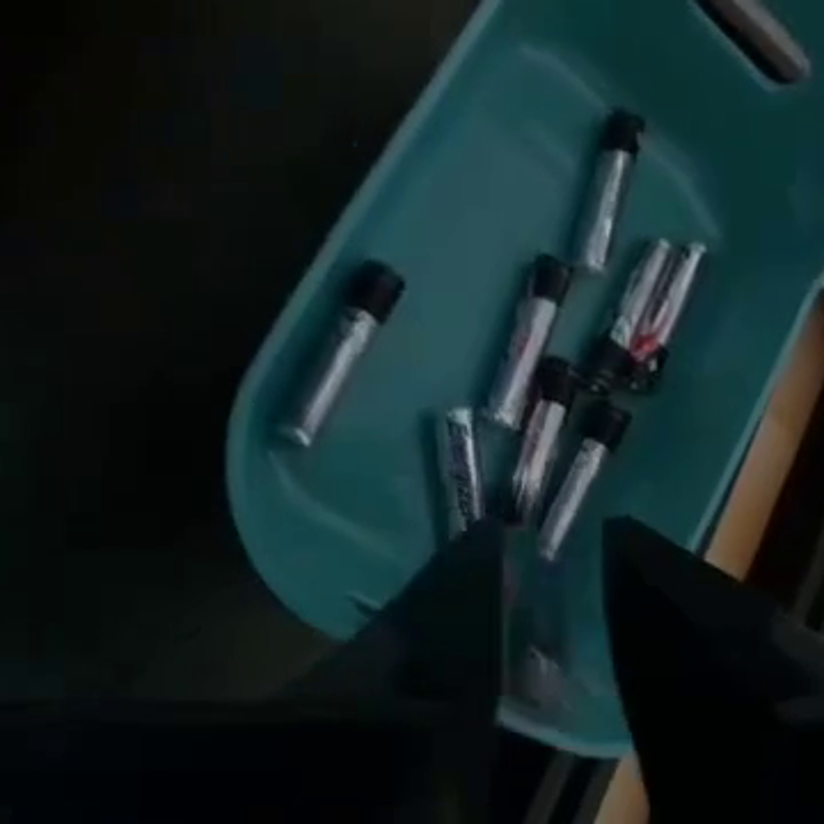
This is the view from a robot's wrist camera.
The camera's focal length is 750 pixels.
**Question:** How far apart are the jaw tips and the teal tray at (422, 344), in inches? Leave out the unit.
**Answer:** 3.1

